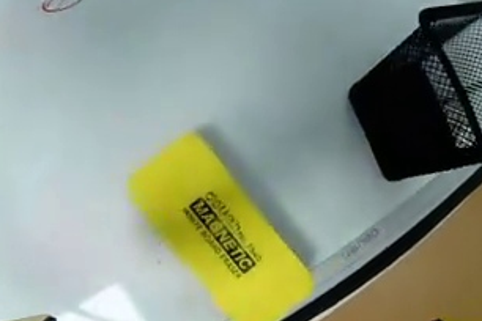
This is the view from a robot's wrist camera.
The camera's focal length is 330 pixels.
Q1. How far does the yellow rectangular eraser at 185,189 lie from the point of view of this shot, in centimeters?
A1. 17.1 cm

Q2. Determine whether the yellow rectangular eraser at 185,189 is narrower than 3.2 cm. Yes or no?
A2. No

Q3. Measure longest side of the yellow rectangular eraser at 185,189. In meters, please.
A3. 0.110 m

